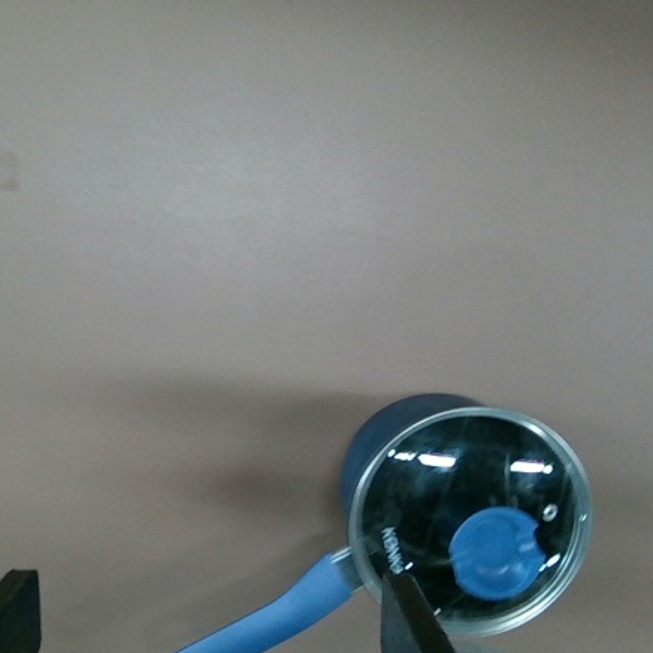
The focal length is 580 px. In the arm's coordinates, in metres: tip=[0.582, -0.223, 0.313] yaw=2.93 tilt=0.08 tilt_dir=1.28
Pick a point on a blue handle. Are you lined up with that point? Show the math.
Blue handle: at (323, 589)
Going straight down, the gripper lands at: (239, 373)
Error right in the picture ~ 0.060 m
Error up in the picture ~ -0.148 m
Picture right, in the arm's axes = (cos(yaw), sin(yaw)) = (cos(2.93), sin(2.93)) = (-0.978, 0.210)
Picture up, in the arm's axes = (-sin(yaw), cos(yaw)) = (-0.210, -0.978)
Move = error right * picture right + error up * picture up = 0.060 * (-0.978, 0.210) + (-0.148) * (-0.210, -0.978) = (-0.028, 0.157) m
Goal = tip + move = (0.582, -0.223) + (-0.028, 0.157) = (0.554, -0.066) m
Distance to move = sqrt((-0.028)**2 + 0.157**2) = 0.159 m
Lined up (within 0.02 m)? 0.159 >= 0.02, so no
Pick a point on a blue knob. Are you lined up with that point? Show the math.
Blue knob: at (499, 559)
Going straight down, the gripper lands at: (239, 373)
Error right in the picture ~ 0.168 m
Error up in the picture ~ -0.101 m
Picture right, in the arm's axes = (cos(yaw), sin(yaw)) = (cos(2.93), sin(2.93)) = (-0.978, 0.210)
Picture up, in the arm's axes = (-sin(yaw), cos(yaw)) = (-0.210, -0.978)
Move = error right * picture right + error up * picture up = 0.168 * (-0.978, 0.210) + (-0.101) * (-0.210, -0.978) = (-0.143, 0.134) m
Goal = tip + move = (0.582, -0.223) + (-0.143, 0.134) = (0.439, -0.089) m
Distance to move = sqrt((-0.143)**2 + 0.134**2) = 0.196 m
Lined up (within 0.02 m)? 0.196 >= 0.02, so no
